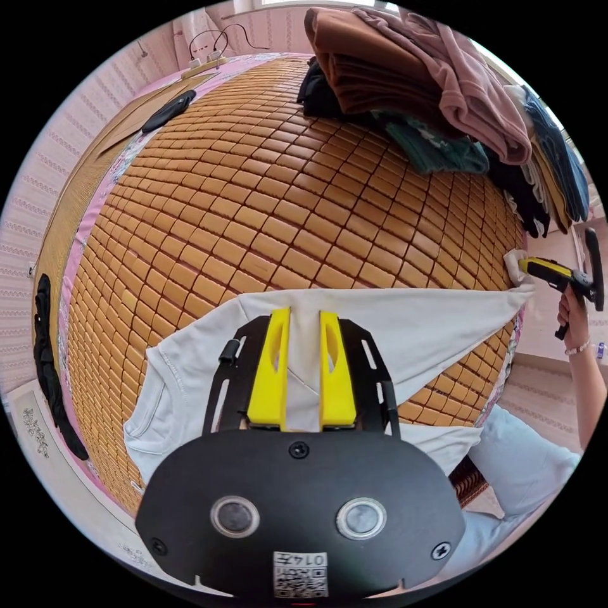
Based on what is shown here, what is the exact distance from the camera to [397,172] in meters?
0.197

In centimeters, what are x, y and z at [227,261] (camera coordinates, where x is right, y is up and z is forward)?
(-9.6, 5.8, 19.4)

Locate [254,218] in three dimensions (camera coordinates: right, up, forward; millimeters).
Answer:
(-65, 113, 195)

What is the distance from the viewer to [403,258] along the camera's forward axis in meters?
0.195

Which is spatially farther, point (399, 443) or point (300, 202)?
point (300, 202)

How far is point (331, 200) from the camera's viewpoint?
196mm

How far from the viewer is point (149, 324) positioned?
190mm

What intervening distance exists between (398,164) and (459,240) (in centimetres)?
14.9

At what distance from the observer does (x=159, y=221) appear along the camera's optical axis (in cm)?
19.3

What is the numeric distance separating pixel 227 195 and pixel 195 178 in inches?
3.14

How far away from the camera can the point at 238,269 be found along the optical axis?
195 mm

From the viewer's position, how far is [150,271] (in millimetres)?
191

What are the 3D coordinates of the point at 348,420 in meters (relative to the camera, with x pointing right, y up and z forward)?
(0.016, -0.043, 0.060)

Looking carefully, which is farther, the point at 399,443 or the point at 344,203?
the point at 344,203

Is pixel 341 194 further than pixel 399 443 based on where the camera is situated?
Yes

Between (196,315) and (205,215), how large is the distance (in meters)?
0.132

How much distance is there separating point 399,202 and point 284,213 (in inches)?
6.14

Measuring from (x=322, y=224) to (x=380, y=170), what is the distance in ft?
0.441

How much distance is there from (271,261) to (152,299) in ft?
0.584

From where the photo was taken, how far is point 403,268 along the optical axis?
195mm

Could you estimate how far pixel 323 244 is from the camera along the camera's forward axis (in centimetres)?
19.5
